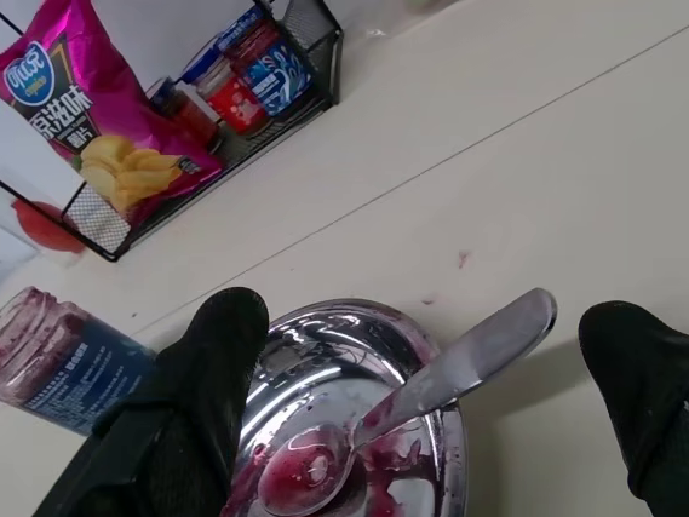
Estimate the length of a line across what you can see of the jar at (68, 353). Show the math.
Actual size ≈ 5.6 cm
Edge pixels: (42, 416), (86, 313)
Size in the image = √((86 − 42)² + (416 − 313)²) = 112 px
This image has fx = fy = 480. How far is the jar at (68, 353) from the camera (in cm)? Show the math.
Distance = focal length × actual size ÷ size in the image = 480 × 5.6 ÷ 112 = 24.0 cm
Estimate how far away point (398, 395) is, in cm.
13.4
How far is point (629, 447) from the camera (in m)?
0.08
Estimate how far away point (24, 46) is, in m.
0.40
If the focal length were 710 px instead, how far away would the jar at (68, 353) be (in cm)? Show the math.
Distance = focal length × actual size ÷ size in the image = 710 × 5.6 ÷ 112 = 35.5 cm
